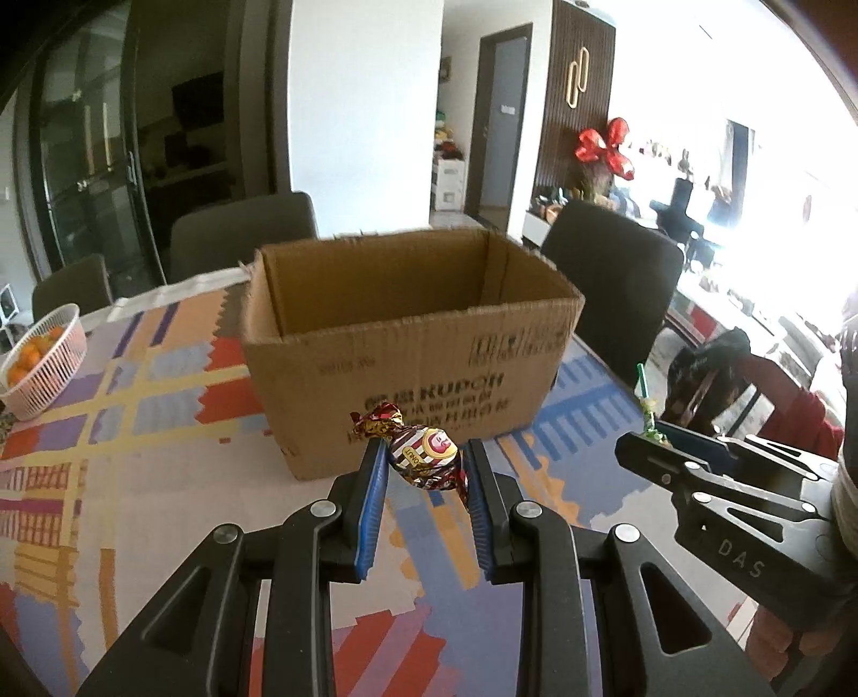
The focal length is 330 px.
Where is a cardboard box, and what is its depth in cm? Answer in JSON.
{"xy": [454, 325], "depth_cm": 19.2}
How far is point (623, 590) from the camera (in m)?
0.049
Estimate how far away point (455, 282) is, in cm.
34.4
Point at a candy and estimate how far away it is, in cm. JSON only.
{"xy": [424, 455], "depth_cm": 11.5}
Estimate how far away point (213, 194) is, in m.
2.371
